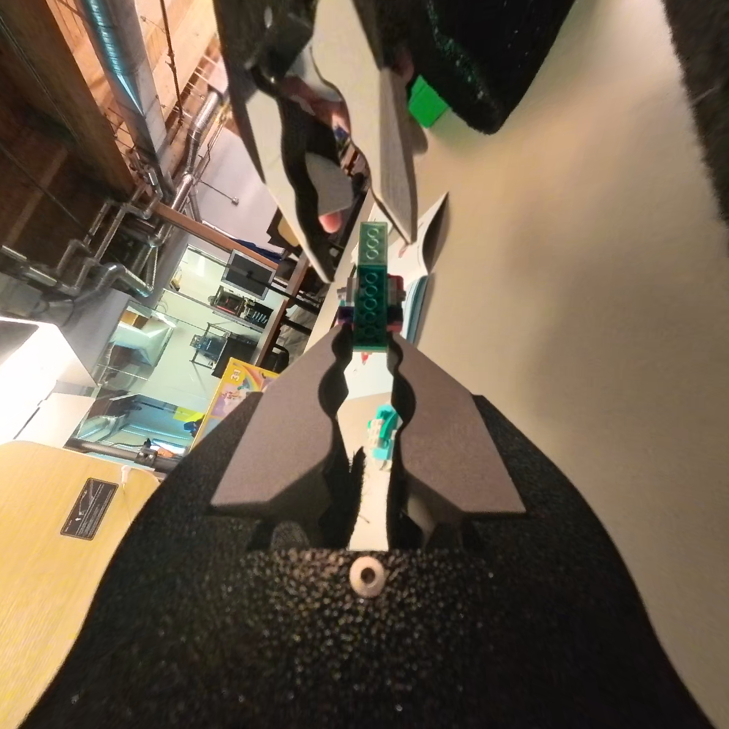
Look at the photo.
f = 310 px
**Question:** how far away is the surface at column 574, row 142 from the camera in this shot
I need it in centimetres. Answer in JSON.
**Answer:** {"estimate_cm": 20.9}

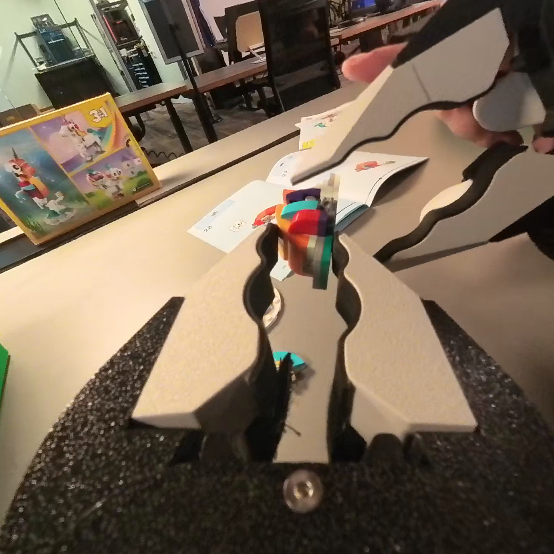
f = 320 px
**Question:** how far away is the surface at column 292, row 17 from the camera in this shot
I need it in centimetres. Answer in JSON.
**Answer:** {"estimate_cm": 180.3}

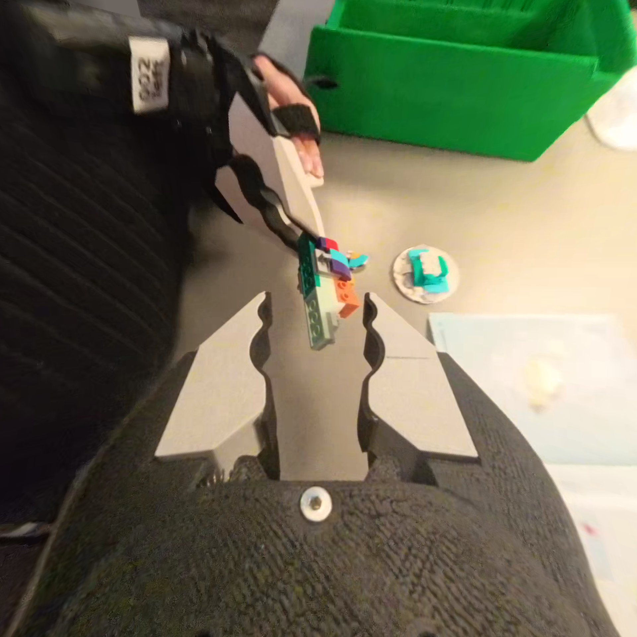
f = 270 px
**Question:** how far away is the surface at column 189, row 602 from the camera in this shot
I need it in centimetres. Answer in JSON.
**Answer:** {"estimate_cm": 3.9}

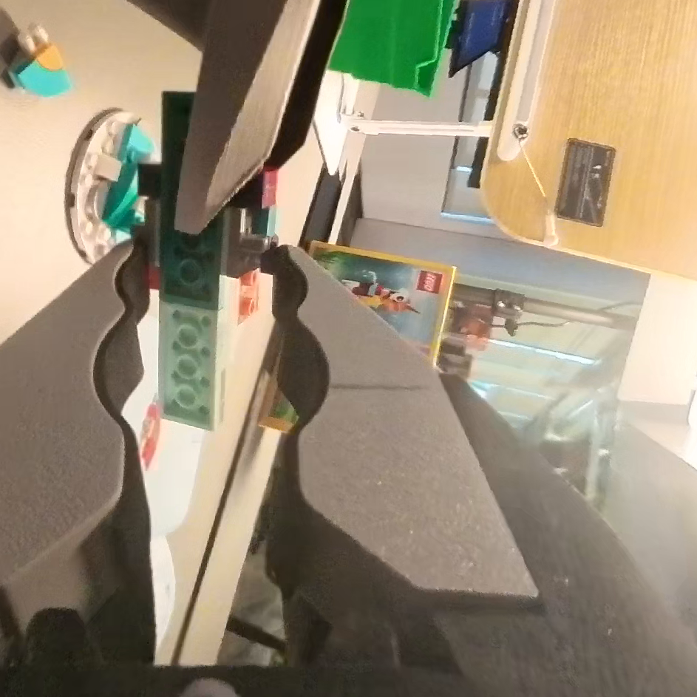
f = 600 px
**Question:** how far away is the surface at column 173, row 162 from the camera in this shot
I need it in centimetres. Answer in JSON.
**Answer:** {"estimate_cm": 12.4}

